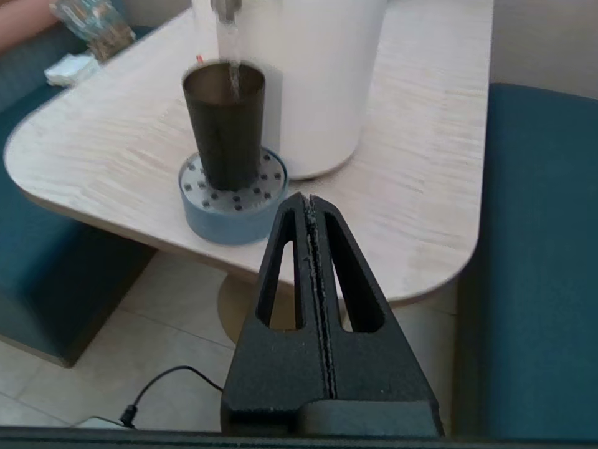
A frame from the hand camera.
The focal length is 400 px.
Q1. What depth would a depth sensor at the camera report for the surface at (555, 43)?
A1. 1.222 meters

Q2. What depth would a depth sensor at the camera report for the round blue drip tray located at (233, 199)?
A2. 0.418 meters

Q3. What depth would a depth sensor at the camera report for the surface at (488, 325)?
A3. 0.774 meters

